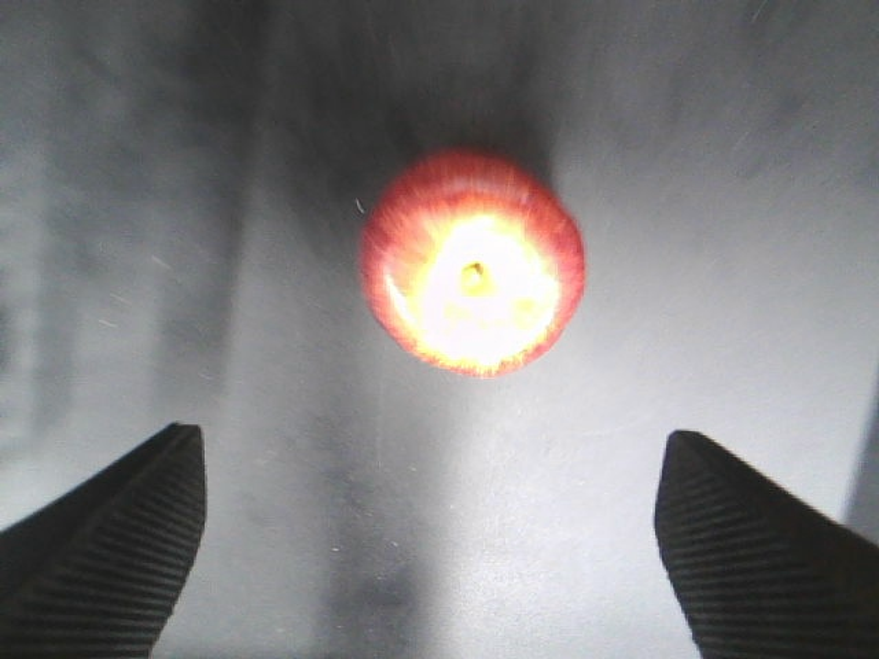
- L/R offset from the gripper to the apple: Right by 0.4 inches.
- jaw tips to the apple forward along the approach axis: 3.9 inches.
